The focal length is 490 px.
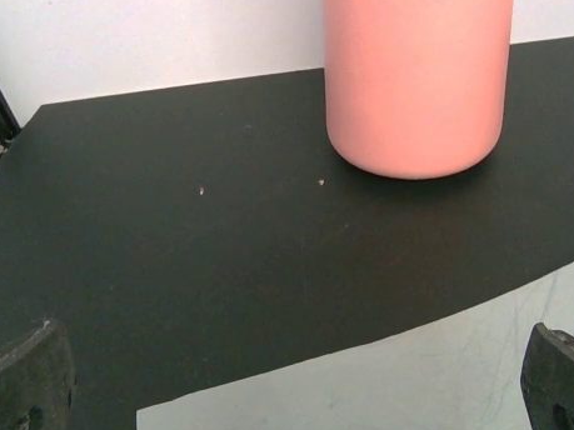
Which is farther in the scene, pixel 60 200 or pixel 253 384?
pixel 60 200

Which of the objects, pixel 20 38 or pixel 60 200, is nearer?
pixel 60 200

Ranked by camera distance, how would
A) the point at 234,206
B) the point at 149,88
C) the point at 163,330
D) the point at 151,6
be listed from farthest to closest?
the point at 149,88
the point at 151,6
the point at 234,206
the point at 163,330

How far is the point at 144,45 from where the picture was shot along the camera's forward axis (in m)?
0.463

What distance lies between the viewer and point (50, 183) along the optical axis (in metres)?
0.392

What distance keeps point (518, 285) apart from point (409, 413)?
93 millimetres

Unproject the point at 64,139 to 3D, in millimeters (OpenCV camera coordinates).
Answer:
(-202, -69, 444)

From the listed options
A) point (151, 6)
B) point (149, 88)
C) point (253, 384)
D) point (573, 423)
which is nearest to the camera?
point (573, 423)

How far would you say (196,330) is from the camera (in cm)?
26.0

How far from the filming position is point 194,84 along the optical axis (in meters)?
0.495

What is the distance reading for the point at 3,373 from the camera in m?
0.076

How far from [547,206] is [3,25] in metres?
0.481

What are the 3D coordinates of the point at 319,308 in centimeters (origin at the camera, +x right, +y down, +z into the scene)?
(1.7, 4.9, 26.0)

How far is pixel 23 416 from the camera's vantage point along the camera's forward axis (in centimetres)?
8.2

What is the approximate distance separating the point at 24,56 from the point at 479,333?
0.467m

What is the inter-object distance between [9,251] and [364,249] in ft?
0.778

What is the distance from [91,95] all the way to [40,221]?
19.1 cm

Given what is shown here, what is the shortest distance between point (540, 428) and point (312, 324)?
0.547 feet

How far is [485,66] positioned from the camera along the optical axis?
0.919 feet

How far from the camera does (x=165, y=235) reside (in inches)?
12.73

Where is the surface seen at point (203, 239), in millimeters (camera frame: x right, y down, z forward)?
(-53, 15, 315)

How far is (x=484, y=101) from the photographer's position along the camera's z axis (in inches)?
11.64

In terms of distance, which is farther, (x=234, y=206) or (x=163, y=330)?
(x=234, y=206)
